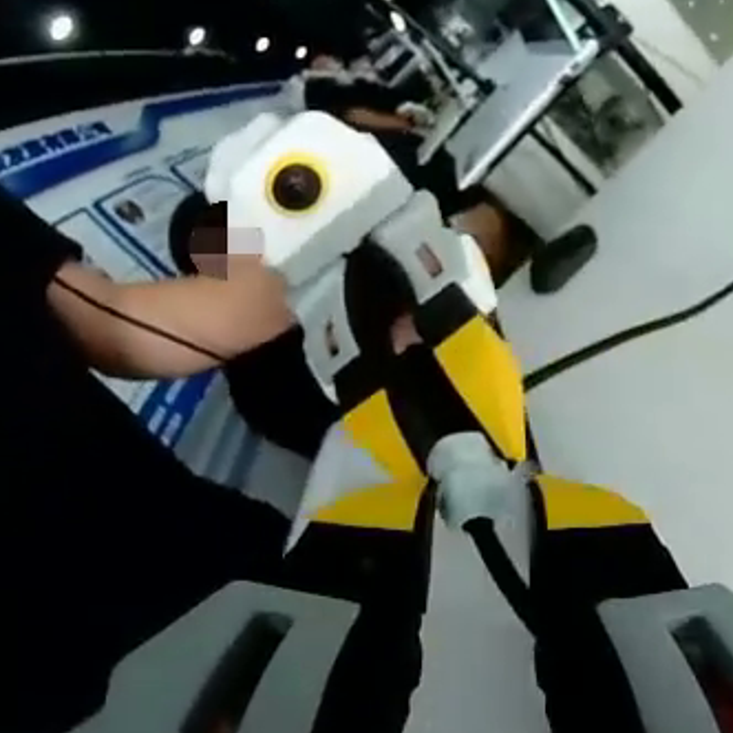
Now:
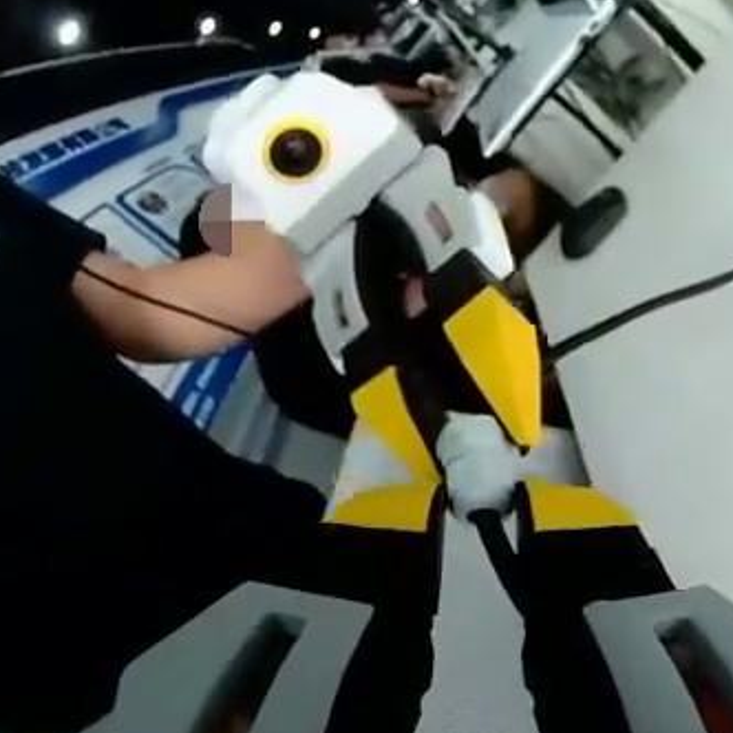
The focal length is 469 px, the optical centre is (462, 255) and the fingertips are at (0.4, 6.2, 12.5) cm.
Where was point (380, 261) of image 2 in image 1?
[369, 296]
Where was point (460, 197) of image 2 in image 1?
[448, 238]
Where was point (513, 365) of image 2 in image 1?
[500, 388]
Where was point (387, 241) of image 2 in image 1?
[377, 277]
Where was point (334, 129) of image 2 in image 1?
[333, 167]
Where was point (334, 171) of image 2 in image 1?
[331, 207]
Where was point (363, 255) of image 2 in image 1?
[352, 289]
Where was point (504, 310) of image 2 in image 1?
[491, 337]
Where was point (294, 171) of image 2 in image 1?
[294, 205]
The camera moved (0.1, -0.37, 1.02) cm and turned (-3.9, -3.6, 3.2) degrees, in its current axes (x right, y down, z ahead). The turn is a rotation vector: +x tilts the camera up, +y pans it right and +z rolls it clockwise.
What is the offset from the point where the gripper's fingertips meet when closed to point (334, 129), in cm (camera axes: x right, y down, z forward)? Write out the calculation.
In image 1: (333, 167)
Lens distortion: too large to triangulate
Depth ≈ 16.9 cm
Right of the camera ≈ -4.9 cm
Down from the camera ≈ -4.8 cm
From the fingertips = (right, down, depth) - fingertips = (-4.9, -4.8, 16.9) - (0.4, 6.2, 12.5) = (-5.3, -11.0, 4.4) cm
Would the fingertips close on that exact spot? no
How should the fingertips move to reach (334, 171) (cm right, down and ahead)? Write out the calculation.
In image 1: (331, 207)
Lens distortion: too large to triangulate
Depth ≈ 17.4 cm
Right of the camera ≈ -4.9 cm
Down from the camera ≈ -3.3 cm
From the fingertips = (right, down, depth) - fingertips = (-4.9, -3.3, 17.4) - (0.4, 6.2, 12.5) = (-5.3, -9.5, 4.9) cm
Would the fingertips close on that exact spot? no
